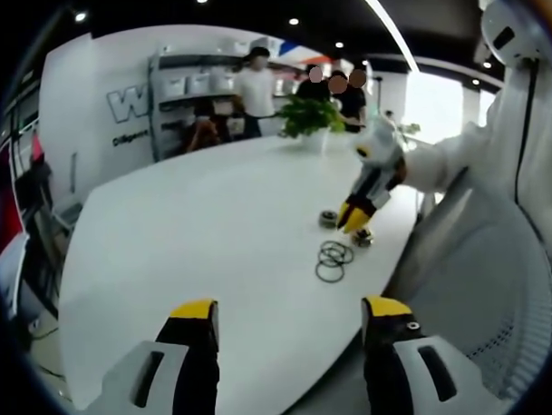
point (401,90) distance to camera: 3.492 m
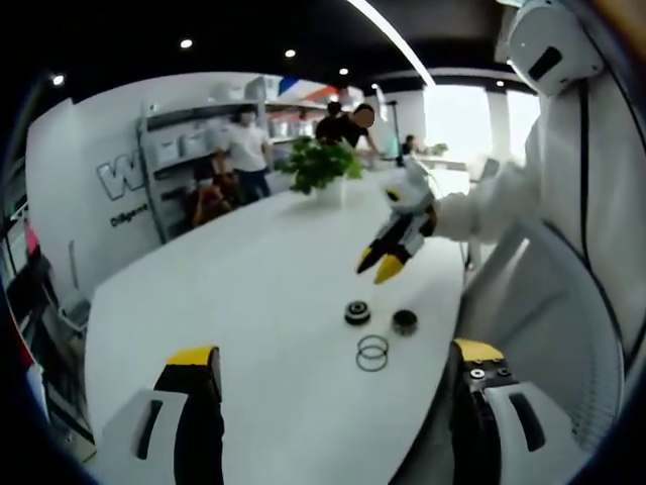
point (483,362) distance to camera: 0.072 m
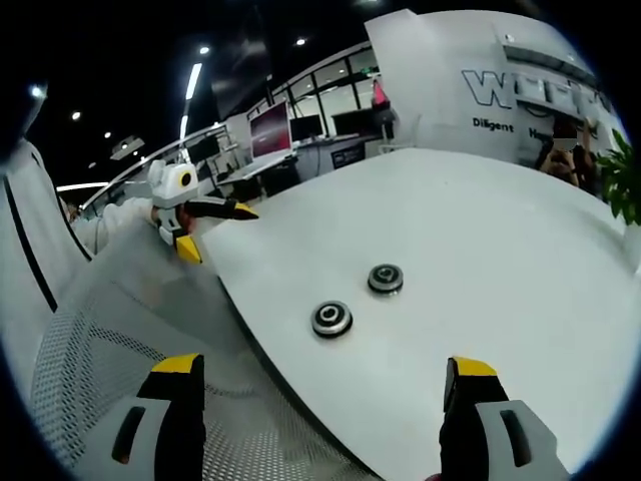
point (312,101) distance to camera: 3.448 m
